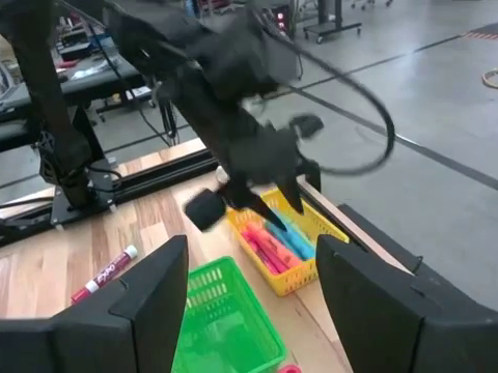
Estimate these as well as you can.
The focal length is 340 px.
**What movement along the gripper's own three axes takes its tips to the basket @ (294, 271) in centimeters? Use signs: + is left and down and forward.**
(-7.7, +17.9, +24.4)

